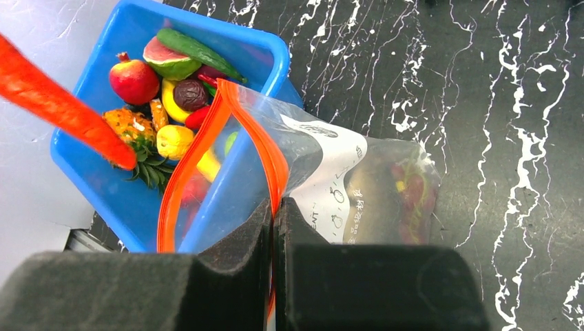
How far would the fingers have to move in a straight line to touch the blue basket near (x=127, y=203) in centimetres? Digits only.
38.1
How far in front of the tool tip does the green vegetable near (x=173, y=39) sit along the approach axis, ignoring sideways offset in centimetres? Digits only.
36.2
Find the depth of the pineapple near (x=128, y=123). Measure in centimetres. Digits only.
49.8
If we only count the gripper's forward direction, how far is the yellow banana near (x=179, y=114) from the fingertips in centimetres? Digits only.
32.0
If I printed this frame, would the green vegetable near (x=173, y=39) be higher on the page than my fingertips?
yes
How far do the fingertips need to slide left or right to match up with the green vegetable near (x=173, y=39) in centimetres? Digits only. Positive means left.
16.7
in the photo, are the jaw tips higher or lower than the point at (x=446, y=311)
higher
